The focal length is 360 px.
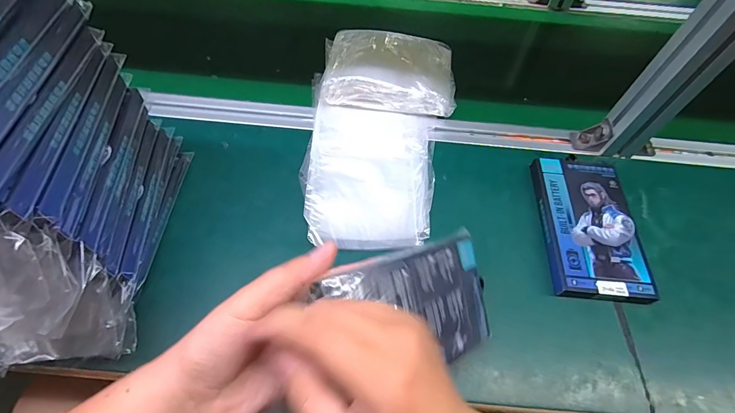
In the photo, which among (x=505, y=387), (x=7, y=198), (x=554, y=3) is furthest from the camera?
(x=554, y=3)

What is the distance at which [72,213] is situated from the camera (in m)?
0.257

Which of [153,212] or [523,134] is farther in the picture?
[523,134]

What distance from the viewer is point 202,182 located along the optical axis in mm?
410

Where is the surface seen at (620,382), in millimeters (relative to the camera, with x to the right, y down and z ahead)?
(227, 158, 321)

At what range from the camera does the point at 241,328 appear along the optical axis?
193mm

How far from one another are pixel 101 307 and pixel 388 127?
0.350 metres

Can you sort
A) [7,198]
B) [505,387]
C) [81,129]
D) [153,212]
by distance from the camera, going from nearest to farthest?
[7,198] < [81,129] < [505,387] < [153,212]

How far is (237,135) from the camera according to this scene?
45.5 cm

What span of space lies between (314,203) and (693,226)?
17.09 inches

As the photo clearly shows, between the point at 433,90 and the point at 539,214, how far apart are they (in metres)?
0.198

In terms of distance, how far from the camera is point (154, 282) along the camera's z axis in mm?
348

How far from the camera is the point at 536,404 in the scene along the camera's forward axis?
0.308 meters

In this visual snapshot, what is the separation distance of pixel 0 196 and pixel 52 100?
0.259 ft

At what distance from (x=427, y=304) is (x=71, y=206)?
0.889 feet

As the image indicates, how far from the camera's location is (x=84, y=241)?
266 mm

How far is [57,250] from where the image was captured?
0.245 metres

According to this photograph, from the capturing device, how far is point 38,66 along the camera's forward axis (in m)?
0.240

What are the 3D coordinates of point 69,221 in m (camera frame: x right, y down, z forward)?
(-0.212, 0.010, 0.255)

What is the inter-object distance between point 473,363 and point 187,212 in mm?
328

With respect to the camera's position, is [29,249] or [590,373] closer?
[29,249]

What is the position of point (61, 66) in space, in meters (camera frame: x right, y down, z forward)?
(-0.221, -0.101, 0.258)

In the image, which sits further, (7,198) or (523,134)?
(523,134)
